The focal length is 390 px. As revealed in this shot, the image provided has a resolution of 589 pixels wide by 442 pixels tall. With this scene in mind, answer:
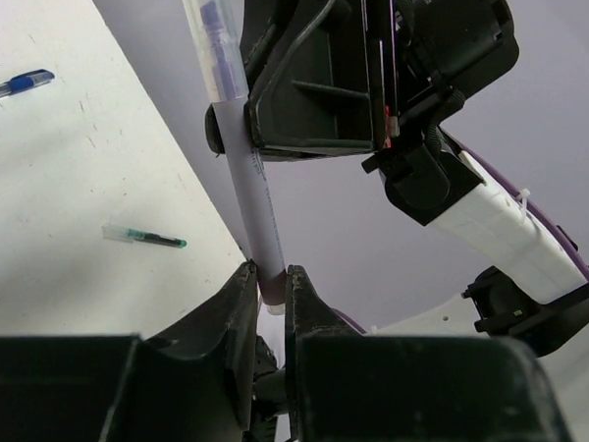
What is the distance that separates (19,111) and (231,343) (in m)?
0.397

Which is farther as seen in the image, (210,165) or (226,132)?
(210,165)

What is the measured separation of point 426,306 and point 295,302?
2.648 ft

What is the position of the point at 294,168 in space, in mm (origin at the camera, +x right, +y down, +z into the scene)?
(0, -95, 700)

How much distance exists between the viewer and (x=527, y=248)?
0.346m

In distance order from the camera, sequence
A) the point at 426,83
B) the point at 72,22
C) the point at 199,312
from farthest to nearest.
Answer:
the point at 72,22, the point at 426,83, the point at 199,312

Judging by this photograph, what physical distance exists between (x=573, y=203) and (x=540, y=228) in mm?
421

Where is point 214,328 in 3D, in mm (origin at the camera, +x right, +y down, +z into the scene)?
(-17, 23, 83)

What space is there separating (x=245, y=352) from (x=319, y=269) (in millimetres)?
725

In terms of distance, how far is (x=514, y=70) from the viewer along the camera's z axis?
576mm

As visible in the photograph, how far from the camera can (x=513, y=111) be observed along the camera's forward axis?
0.607 m

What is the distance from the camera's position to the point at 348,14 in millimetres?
163

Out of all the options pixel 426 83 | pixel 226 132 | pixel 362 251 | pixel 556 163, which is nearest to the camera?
pixel 226 132

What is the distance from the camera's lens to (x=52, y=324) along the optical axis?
0.312m

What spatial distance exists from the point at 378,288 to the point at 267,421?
37.6 centimetres

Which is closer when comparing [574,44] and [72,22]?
[72,22]

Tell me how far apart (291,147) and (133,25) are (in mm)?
604

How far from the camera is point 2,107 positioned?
0.341m

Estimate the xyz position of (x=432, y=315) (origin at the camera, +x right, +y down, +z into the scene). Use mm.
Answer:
(170, 117, 475)

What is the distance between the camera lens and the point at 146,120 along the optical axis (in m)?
0.563

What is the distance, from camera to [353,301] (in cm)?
83.8

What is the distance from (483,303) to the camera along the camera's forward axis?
44.3 cm

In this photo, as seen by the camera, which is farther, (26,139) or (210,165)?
(210,165)
